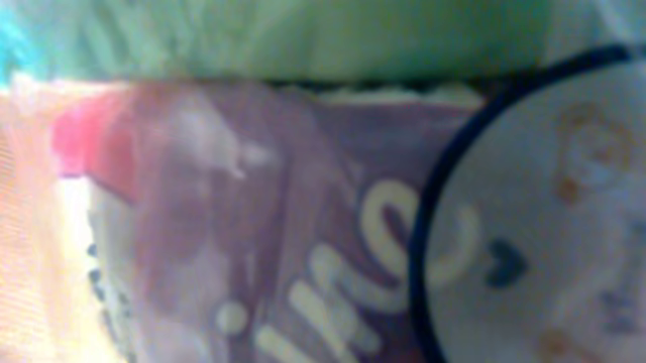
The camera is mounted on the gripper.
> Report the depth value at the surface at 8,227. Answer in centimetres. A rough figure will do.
24 centimetres, roughly.
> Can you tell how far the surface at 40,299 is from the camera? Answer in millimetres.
Its depth is about 251 millimetres.
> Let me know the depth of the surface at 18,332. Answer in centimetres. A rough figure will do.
About 25 centimetres from the camera.
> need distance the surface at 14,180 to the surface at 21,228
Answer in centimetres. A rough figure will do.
4 centimetres or so.
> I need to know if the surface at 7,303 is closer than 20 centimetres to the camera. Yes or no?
No
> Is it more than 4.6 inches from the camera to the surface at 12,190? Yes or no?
Yes
